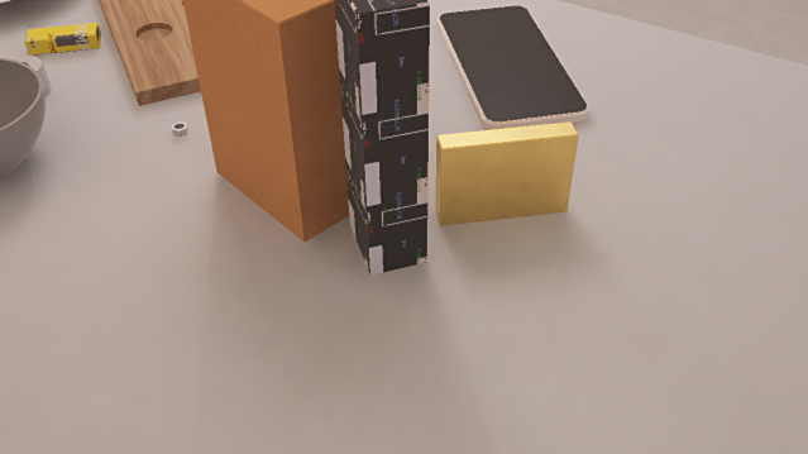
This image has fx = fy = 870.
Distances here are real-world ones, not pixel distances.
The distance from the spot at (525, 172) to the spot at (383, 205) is 9 cm.
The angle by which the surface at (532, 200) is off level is 90 deg.
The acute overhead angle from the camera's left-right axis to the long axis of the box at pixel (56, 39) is 11 deg.
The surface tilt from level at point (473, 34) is 0 deg.
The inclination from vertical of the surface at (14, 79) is 14 deg.
